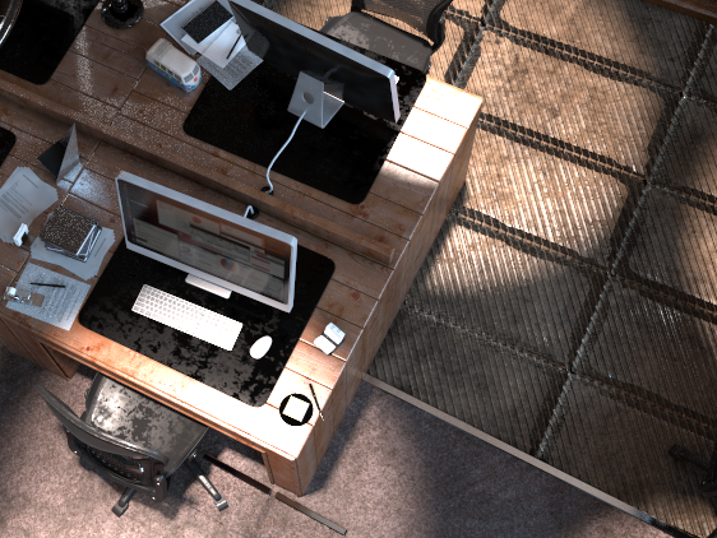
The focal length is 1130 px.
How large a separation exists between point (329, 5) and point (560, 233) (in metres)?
1.69

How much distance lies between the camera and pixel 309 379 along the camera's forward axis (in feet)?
14.3

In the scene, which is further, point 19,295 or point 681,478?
point 681,478

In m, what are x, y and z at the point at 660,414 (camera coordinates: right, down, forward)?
(1.32, 0.65, 5.10)

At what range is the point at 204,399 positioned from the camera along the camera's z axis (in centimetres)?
434

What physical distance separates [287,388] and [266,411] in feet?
0.41

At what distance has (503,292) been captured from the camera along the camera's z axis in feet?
17.5

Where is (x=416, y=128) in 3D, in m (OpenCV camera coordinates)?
(0.24, -0.58, 4.80)

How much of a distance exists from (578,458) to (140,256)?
210 cm

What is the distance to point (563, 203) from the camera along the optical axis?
217 inches

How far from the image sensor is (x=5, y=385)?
5.10 meters

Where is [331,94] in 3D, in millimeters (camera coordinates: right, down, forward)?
(-116, -711, 4695)

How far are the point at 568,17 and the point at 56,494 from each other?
3432mm

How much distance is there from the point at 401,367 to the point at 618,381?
3.15 feet

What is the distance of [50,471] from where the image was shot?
495cm

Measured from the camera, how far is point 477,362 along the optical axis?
5189mm

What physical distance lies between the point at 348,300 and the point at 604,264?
1.47 m

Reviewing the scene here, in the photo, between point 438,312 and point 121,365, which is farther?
point 438,312

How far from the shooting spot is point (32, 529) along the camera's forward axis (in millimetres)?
4849

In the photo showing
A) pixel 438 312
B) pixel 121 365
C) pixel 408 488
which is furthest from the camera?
pixel 438 312

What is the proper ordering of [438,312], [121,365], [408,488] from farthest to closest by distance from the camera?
[438,312], [408,488], [121,365]

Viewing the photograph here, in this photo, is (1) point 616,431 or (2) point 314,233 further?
(1) point 616,431

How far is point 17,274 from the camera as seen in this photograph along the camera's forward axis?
14.9 feet
